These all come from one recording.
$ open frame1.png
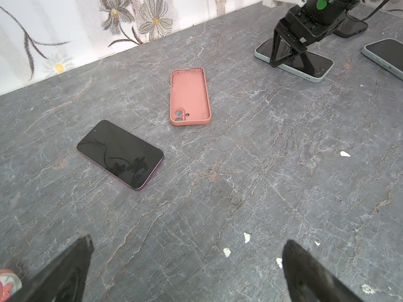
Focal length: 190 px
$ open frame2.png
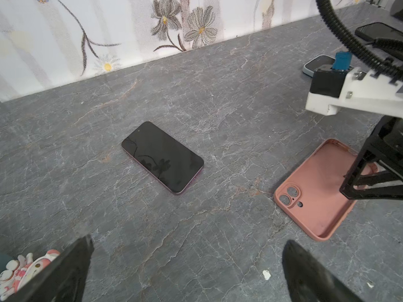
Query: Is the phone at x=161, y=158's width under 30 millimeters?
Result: No.
